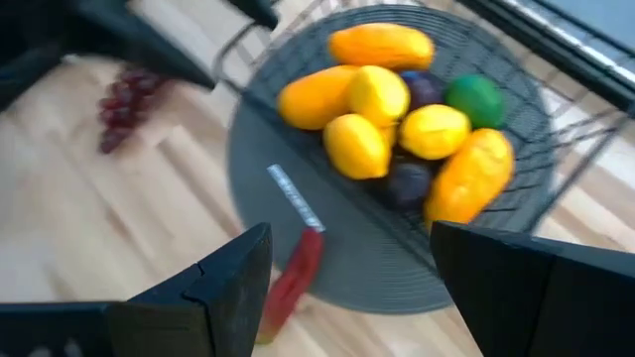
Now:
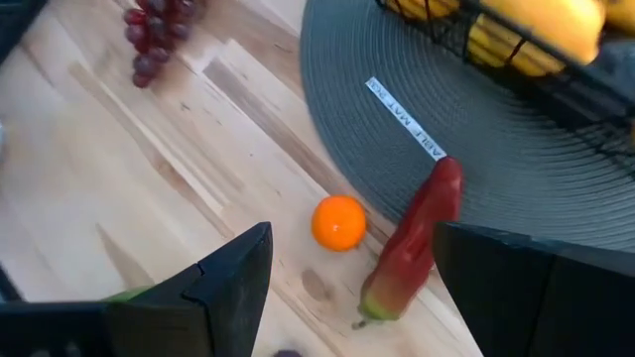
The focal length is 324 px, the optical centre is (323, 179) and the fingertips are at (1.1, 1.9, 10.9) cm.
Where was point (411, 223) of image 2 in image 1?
[286, 271]
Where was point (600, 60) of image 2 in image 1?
[392, 174]
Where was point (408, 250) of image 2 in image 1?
[281, 290]
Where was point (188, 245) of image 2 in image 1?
[123, 284]
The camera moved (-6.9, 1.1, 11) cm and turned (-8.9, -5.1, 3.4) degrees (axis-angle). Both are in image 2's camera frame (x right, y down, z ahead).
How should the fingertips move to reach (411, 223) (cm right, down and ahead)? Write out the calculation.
Match in image 1: (286, 271)
Lens distortion: small
With the camera's turn undone = (286, 271) rotated by (8.9, 5.1, -3.4) degrees = (320, 219)
Parallax in x = 320 − 411 = -91 px
Pixels from centre = 320 − 323 = -3 px
Depth = (focal length × move right − pixels from centre × move ahead) ÷ parallax = (324 × (-6.9) − (-3) × 11) ÷ (-91) = (-2235.6 − (-33)) ÷ (-91) = -2202.6 ÷ (-91) = 24.2 cm
Right of the camera = (x − centre x) × depth ÷ focal length = (411 − 323) × 24.2 ÷ 324 = 6.6 cm
Down from the camera = (y − centre y) × depth ÷ focal length = (223 − 179) × 24.2 ÷ 324 = 3.3 cm
Offset = (right, down, depth) − fingertips = (6.6, 3.3, 24.2) − (1.1, 1.9, 10.9) = (5.5, 1.4, 13.3) cm
Between the fingers? no
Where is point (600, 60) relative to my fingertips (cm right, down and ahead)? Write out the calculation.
Match in image 1: (392, 174)
Lens distortion: small
With the camera's turn undone = (392, 174) rotated by (8.9, 5.1, -3.4) degrees = (422, 117)
Parallax in x = 422 − 600 = -178 px
Pixels from centre = 422 − 323 = 99 px
Depth = (focal length × move right − pixels from centre × move ahead) ÷ parallax = (324 × (-6.9) − 99 × 11) ÷ (-178) = (-2235.6 − 1089) ÷ (-178) = -3324.6 ÷ (-178) = 18.7 cm
Right of the camera ≈ 16.2 cm
Down from the camera ≈ -7.0 cm
Offset = (right, down, depth) − fingertips = (16.2, -7.0, 18.7) − (1.1, 1.9, 10.9) = (15.1, -8.9, 7.8) cm
Between the fingers? no
